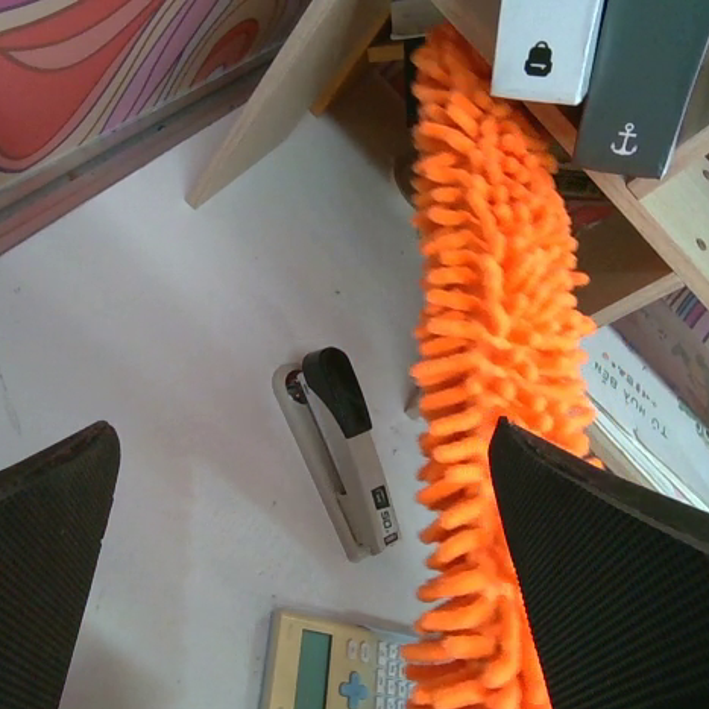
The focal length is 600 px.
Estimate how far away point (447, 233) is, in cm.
28.2
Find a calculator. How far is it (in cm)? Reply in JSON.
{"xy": [334, 674], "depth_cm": 37.0}
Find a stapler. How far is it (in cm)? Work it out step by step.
Location: (318, 390)
Edge pixels: (303, 357), (385, 547)
Apparent size = sqrt((385 - 303)^2 + (547 - 357)^2) = 207 px
Actual size ≈ 14.2 cm
Depth = focal length * actual size / apparent size = 600 * 14.2 / 207 = 41.2 cm
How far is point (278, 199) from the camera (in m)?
0.54
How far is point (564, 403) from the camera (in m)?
0.26
